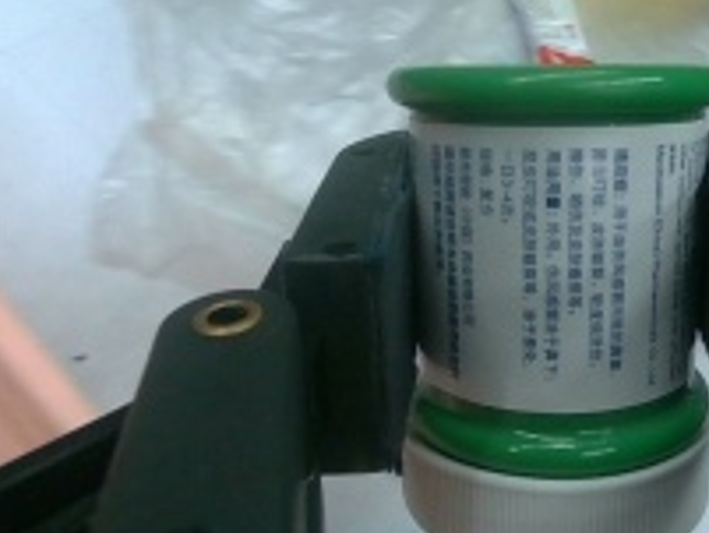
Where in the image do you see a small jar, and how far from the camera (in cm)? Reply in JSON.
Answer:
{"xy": [559, 298], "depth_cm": 8.3}

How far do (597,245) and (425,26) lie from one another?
23.5 centimetres

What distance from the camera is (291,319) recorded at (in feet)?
0.247

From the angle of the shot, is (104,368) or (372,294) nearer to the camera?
(372,294)

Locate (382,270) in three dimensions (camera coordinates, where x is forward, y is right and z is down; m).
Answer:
(0.076, 0.003, 0.000)

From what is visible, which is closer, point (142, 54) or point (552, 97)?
point (552, 97)

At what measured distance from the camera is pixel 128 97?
0.917ft

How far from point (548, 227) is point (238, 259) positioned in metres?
0.167

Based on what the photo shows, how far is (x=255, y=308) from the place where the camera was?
7.8 cm

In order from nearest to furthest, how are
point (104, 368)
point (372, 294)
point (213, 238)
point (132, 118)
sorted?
point (372, 294), point (104, 368), point (213, 238), point (132, 118)

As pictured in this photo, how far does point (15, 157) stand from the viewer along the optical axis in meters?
0.264

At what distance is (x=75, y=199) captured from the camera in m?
0.255

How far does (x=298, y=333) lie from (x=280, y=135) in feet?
0.644

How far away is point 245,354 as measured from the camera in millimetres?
71

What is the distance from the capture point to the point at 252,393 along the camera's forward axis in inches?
2.57

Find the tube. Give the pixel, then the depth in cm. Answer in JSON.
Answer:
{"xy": [541, 1], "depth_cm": 29.8}

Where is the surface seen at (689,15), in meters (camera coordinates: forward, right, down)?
(0.316, 0.148, -0.112)

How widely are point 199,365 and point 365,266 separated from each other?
0.056 feet

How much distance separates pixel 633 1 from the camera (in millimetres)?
319
